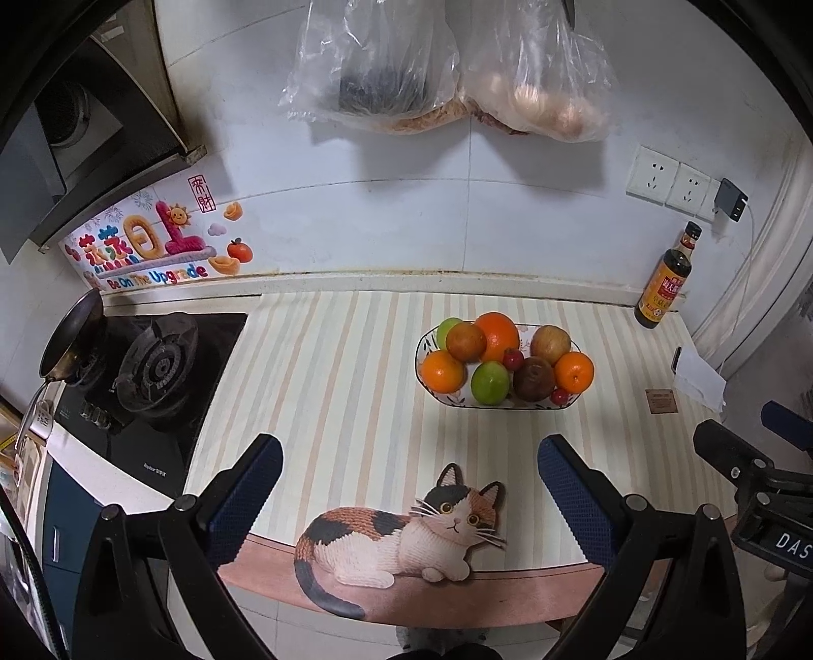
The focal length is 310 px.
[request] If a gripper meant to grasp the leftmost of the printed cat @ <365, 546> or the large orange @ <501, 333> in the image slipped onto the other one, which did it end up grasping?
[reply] the large orange
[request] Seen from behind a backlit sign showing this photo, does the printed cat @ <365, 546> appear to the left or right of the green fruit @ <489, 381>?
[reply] right
